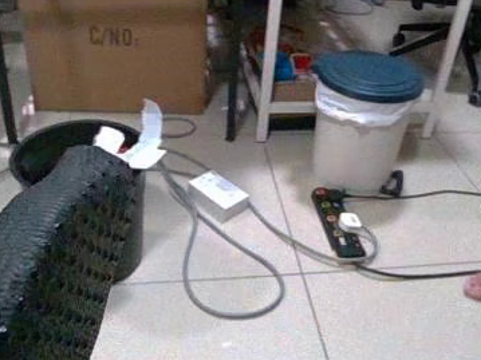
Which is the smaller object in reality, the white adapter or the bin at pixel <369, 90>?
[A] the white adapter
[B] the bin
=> A
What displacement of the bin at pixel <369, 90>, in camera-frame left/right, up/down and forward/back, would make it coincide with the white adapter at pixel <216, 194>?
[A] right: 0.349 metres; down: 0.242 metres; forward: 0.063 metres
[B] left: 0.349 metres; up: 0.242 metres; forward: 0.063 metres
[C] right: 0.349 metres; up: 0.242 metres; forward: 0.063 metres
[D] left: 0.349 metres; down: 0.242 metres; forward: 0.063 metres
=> D
